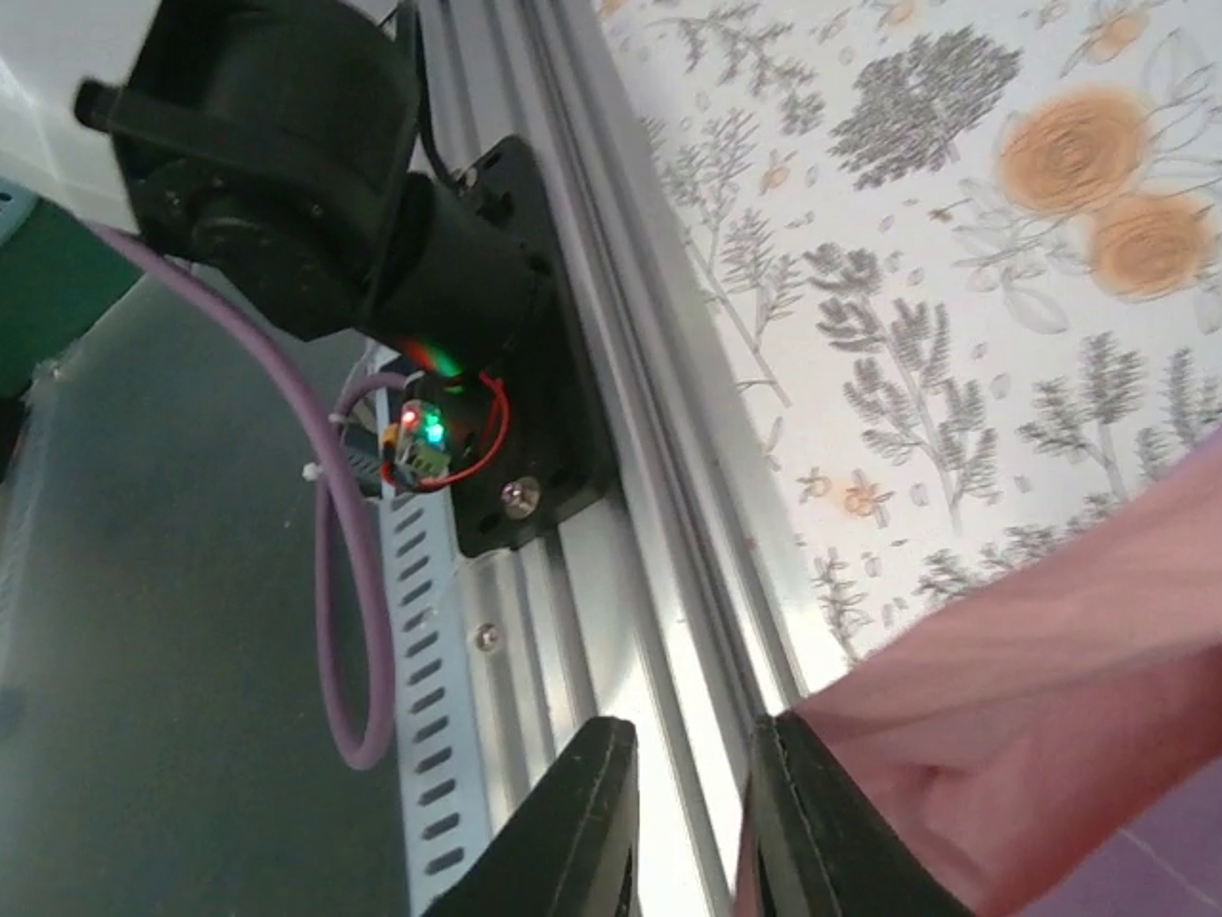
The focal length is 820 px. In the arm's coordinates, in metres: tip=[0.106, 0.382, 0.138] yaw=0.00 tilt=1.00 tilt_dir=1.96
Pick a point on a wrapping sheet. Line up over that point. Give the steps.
Wrapping sheet: pixel (1053, 209)
Spot straight below the gripper: (976, 806)
Error right in the picture: about 0.043 m
Error up in the picture: about 0.157 m
Picture right, in the arm's axes = (cos(yaw), sin(yaw)) = (cos(0.00), sin(0.00)) = (1.000, 0.000)
Picture up, in the arm's axes = (-sin(yaw), cos(yaw)) = (0.000, 1.000)
Move = error right * picture right + error up * picture up = 0.043 * (1.000, 0.000) + 0.157 * (0.000, 1.000) = (0.043, 0.157) m
New position = tip + move = (0.106, 0.382) + (0.043, 0.157) = (0.149, 0.539) m
Distance to move = sqrt(0.043^2 + 0.157^2) = 0.163 m
Lined up before the move (within 0.02 m)? 0.163 >= 0.02, so no
